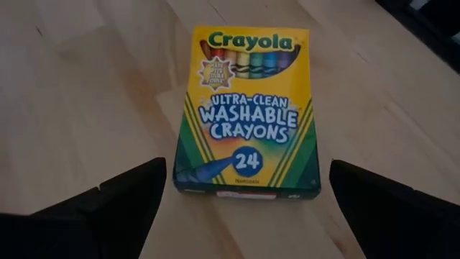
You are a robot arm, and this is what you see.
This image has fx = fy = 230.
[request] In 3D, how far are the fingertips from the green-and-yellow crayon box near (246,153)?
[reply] 10 mm
